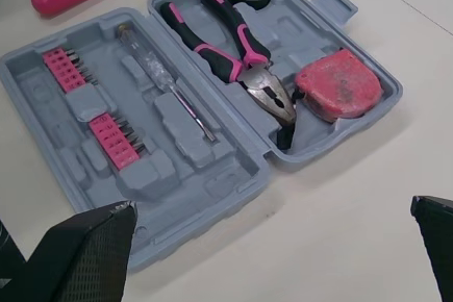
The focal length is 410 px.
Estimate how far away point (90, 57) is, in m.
0.335
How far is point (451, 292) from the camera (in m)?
0.087
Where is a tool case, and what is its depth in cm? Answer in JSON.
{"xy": [187, 181], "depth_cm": 28.5}
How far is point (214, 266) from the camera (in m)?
0.267
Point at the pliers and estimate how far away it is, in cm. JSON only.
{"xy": [250, 73], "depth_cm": 32.7}
